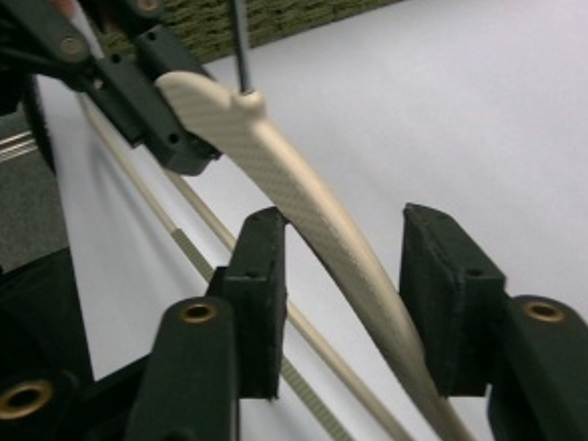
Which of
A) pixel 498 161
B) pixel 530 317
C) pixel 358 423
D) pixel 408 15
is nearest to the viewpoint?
pixel 530 317

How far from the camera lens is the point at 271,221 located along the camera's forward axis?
0.095 metres

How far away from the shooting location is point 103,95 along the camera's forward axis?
128 mm

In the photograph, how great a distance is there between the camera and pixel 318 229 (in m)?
0.097

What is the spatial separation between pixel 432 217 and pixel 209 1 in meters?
0.286

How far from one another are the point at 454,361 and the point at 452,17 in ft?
1.196

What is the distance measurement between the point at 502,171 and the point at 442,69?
0.105m

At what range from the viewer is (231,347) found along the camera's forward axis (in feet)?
0.206

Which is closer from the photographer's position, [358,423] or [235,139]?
[235,139]

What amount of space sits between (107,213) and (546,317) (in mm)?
255

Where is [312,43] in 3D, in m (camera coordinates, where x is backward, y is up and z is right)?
(-0.355, 0.146, 0.015)

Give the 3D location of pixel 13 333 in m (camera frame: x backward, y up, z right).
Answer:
(-0.326, -0.083, -0.206)

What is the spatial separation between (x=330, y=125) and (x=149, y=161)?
12.4 cm

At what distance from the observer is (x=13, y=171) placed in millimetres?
1168

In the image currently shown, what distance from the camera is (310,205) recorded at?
0.094 meters

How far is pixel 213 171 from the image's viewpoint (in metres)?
0.282

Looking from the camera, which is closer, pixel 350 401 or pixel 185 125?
pixel 185 125

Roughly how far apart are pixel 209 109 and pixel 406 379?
0.077 meters

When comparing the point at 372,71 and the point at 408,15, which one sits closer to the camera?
the point at 372,71

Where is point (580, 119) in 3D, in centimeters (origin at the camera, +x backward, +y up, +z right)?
(-28.4, 6.8, 19.3)

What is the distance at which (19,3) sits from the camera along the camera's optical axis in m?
0.118

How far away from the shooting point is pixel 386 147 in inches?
11.12

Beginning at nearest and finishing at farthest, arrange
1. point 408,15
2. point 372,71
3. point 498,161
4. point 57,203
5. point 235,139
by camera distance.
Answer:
point 235,139, point 498,161, point 372,71, point 408,15, point 57,203
